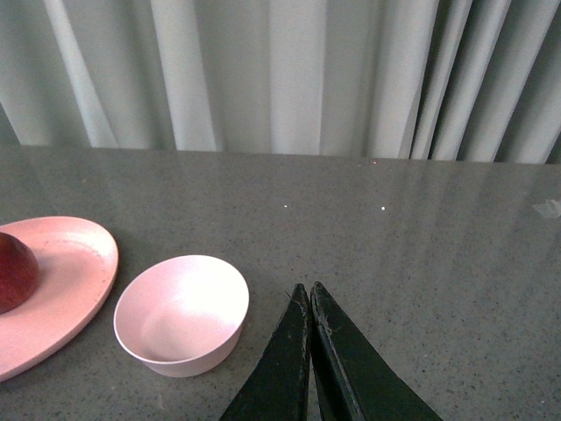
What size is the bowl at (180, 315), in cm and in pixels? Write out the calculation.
Physical size ≈ 12.5 cm
Edge pixels: (147, 366), (219, 259)
Apparent size = √((219 - 147)² + (366 - 259)²) = 129 px
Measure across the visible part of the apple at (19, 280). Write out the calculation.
Physical size ≈ 6.9 cm
Edge pixels: (19, 240), (19, 304)
Apparent size = 304 - 240 = 64 px
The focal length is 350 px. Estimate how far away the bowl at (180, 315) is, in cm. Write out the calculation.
Distance from the camera = focal length · physical size / apparent size = 350 · 12.5 / 129 = 33.9 cm
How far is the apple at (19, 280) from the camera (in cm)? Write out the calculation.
Distance from the camera = focal length · physical size / apparent size = 350 · 6.9 / 64 = 37.7 cm
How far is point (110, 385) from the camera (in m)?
0.304
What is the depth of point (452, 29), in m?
0.510
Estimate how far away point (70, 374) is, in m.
0.312
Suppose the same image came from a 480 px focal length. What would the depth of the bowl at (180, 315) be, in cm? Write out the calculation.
Distance from the camera = focal length · physical size / apparent size = 480 · 12.5 / 129 = 46.5 cm
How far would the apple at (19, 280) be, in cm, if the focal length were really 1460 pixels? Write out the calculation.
Distance from the camera = focal length · physical size / apparent size = 1460 · 6.9 / 64 = 157.4 cm
